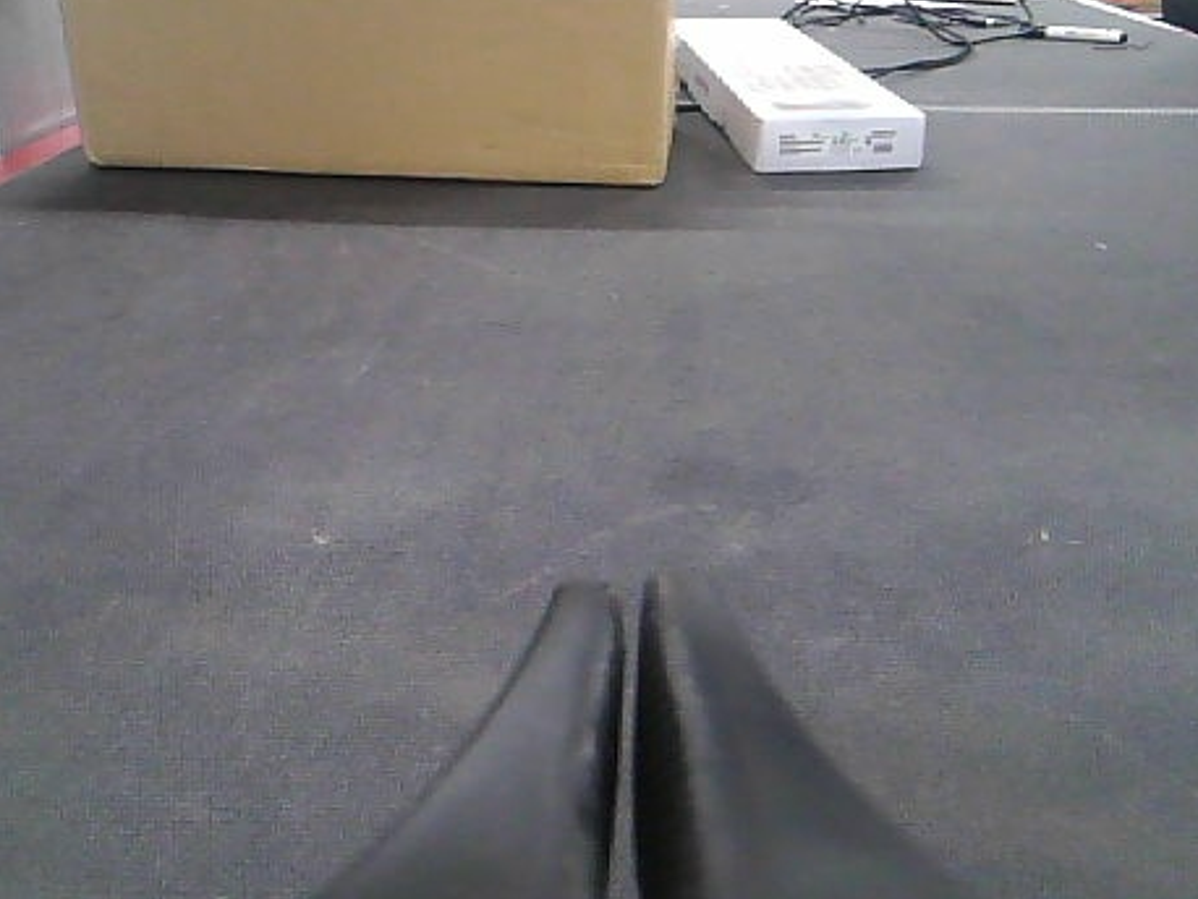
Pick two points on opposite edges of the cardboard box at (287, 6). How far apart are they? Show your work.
Physical size ≈ 45.0 cm
Opposite edges: (63, 2), (670, 15)
Size in pixels = sqrt((670 - 63)^2 + (15 - 2)^2) = 607 px
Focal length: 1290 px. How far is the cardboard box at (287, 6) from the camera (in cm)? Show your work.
Distance from the camera = focal length * physical size / size in pixels = 1290 * 45.0 / 607 = 95.6 cm
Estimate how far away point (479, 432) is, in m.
0.59
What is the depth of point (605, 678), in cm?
9.9
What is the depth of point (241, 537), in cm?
50.0
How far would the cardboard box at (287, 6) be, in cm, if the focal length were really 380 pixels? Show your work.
Distance from the camera = focal length * physical size / size in pixels = 380 * 45.0 / 607 = 28.2 cm
